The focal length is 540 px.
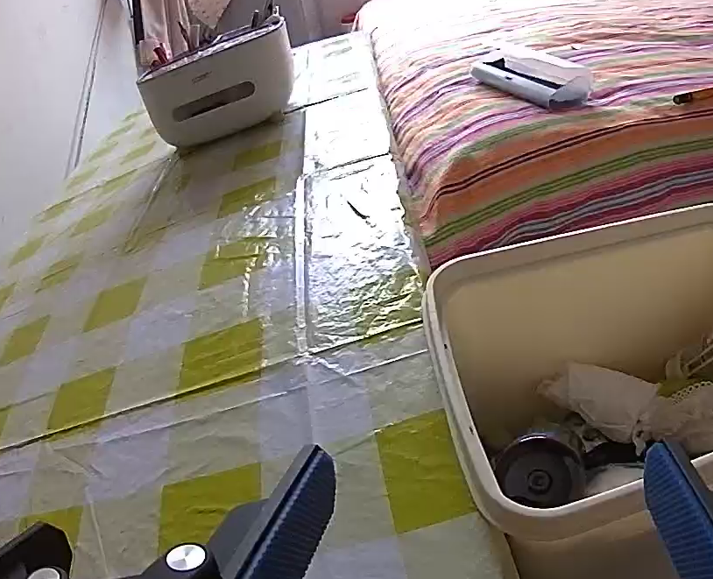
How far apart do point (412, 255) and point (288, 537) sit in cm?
26.0

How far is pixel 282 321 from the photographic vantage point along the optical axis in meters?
0.324

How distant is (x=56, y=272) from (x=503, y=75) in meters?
0.516

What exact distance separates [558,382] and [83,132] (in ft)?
4.545

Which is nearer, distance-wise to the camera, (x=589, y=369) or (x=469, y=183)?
(x=589, y=369)

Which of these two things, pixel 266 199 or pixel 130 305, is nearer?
pixel 130 305

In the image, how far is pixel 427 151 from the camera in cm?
48.8

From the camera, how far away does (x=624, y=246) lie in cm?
29.1

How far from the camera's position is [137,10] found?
161.9cm

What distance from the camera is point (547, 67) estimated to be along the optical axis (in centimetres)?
47.1

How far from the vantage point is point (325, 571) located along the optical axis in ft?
0.614

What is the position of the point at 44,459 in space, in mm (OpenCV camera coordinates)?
(-205, 101, 289)

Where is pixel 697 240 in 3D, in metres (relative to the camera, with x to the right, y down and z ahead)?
(0.210, -0.033, 0.286)

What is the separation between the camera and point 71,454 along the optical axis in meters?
0.286

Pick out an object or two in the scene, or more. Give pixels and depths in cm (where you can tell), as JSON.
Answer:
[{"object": "bin", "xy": [589, 563]}, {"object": "dark round can", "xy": [538, 471], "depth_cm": 22.2}]

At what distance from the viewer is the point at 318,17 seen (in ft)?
7.639

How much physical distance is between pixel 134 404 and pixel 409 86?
53.2 centimetres

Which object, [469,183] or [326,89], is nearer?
[469,183]
